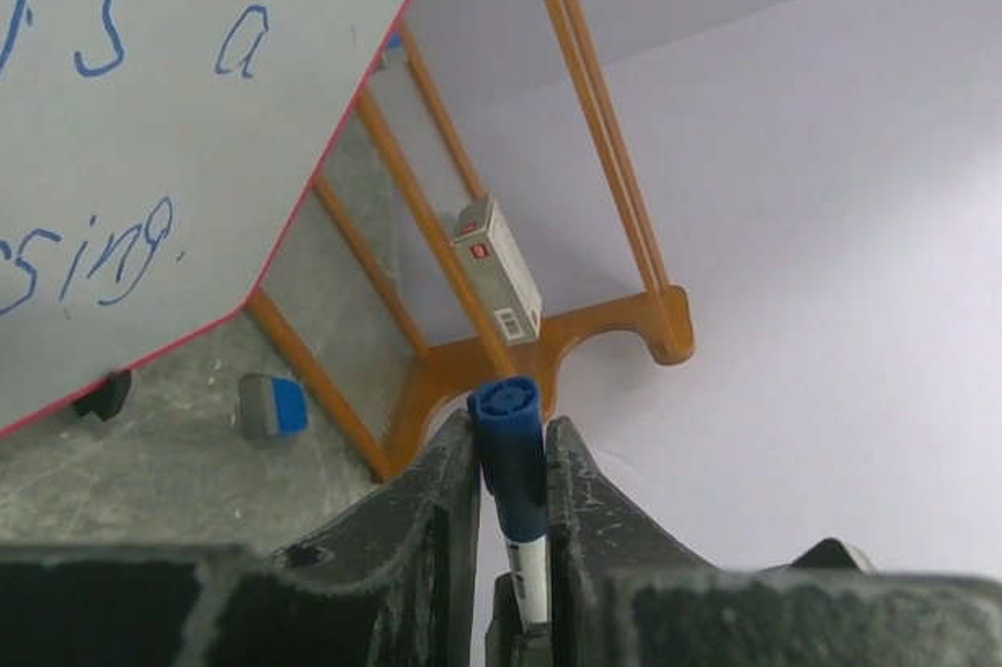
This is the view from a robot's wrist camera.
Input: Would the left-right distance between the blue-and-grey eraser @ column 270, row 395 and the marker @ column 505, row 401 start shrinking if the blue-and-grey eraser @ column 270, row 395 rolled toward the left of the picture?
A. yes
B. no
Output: B
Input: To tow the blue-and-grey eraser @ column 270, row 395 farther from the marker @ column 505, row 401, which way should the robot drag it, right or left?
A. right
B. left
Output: B
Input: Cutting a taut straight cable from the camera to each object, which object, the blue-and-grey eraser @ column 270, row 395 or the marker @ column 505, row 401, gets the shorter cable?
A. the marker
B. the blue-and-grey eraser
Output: A
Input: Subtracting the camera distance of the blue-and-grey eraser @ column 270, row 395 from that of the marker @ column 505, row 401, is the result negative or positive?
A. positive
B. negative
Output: B
